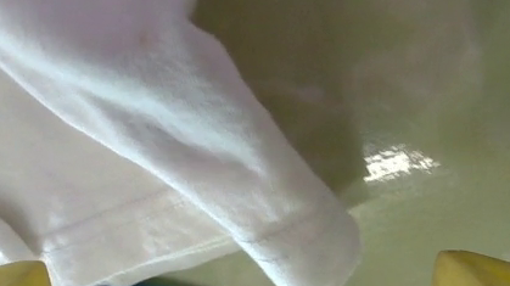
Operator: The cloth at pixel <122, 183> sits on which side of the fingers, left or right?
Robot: left
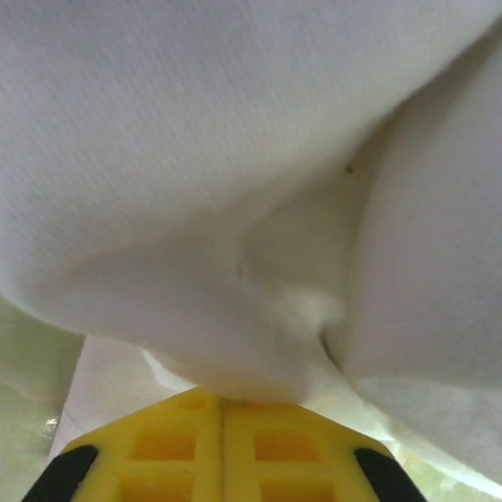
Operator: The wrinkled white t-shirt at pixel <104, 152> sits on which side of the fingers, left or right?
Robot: left
